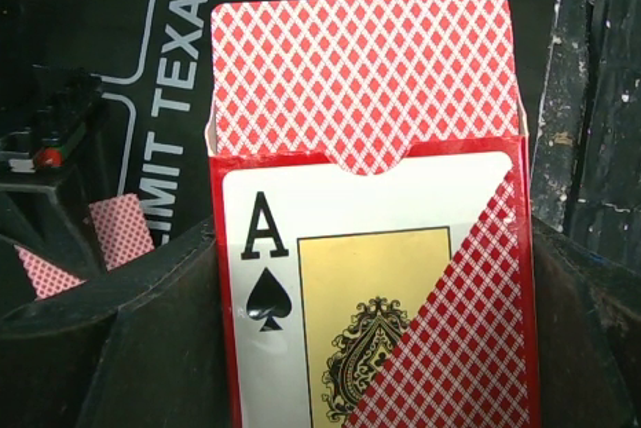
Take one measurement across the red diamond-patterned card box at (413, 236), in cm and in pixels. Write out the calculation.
True span ≈ 6.2 cm
Edge pixels: (219, 246), (529, 231)
Span in the image = sqrt((529 - 219)^2 + (246 - 231)^2) = 310 px
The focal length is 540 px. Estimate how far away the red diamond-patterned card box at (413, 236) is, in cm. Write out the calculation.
Depth = focal length * true span / span in the image = 540 * 6.2 / 310 = 10.8 cm
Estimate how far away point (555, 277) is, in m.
0.10
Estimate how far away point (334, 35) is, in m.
0.11
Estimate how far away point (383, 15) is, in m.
0.11
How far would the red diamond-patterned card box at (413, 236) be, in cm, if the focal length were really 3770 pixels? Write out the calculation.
Depth = focal length * true span / span in the image = 3770 * 6.2 / 310 = 75.4 cm
